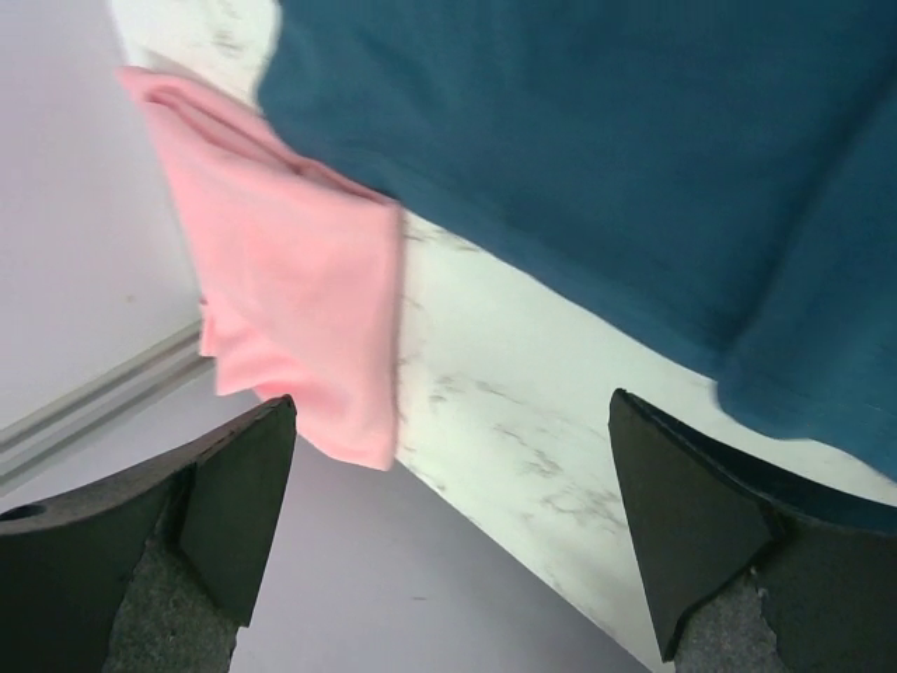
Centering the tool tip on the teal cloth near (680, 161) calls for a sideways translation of 6.2 cm to the right.
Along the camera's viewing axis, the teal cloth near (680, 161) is 14.7 cm out.
